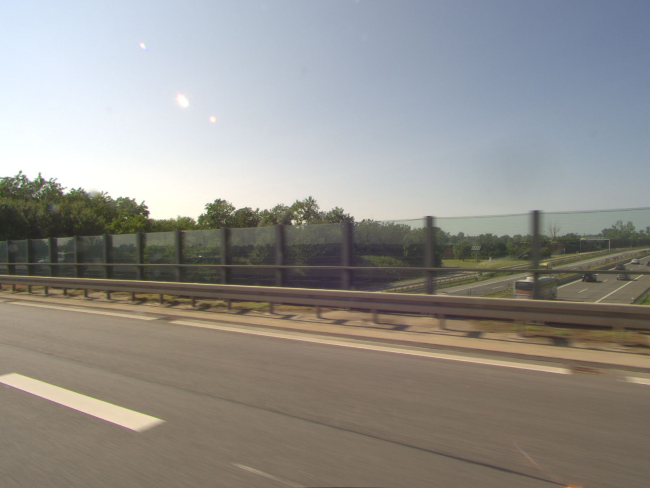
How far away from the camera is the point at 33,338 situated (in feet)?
24.4

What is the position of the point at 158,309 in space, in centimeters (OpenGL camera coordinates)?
(-431, -164, -1051)

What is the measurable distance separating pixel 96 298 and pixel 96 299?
1.37 feet

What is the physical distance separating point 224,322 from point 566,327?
6.80 metres

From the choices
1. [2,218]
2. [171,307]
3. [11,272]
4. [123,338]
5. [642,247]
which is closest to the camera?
[642,247]

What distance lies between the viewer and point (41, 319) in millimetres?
9586

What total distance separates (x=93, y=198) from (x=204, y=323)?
67.5m

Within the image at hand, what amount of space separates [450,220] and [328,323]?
323cm

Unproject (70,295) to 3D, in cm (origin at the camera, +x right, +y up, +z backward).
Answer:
(-873, -171, -1404)

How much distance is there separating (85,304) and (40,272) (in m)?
7.66

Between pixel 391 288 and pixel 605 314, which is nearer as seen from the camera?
pixel 605 314

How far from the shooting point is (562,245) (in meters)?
7.00

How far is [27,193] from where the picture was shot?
2358 inches

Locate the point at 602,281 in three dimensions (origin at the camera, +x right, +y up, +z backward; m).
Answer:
(4.75, -0.62, -6.64)

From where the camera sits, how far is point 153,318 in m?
9.61

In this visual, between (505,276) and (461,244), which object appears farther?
(461,244)

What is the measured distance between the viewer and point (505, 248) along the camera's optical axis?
7.53 meters

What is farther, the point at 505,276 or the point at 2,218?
the point at 2,218

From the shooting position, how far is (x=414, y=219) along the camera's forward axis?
27.8 feet

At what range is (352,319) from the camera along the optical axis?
8.47 m

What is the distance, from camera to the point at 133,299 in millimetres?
12051

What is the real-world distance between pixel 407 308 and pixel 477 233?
223 centimetres

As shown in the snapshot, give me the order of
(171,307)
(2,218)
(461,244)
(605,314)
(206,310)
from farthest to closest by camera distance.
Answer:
(2,218), (171,307), (206,310), (461,244), (605,314)
